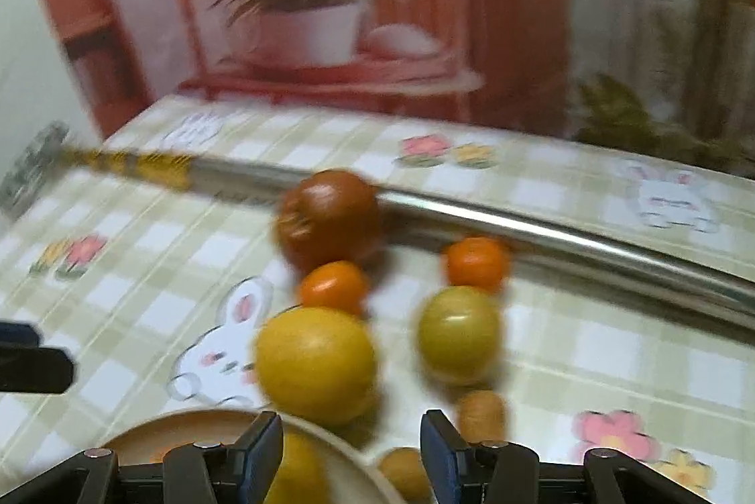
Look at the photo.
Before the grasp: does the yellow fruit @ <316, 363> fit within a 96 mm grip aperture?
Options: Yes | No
Yes
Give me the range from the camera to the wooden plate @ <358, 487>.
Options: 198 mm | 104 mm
198 mm
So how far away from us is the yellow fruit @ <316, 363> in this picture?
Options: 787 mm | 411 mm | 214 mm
214 mm
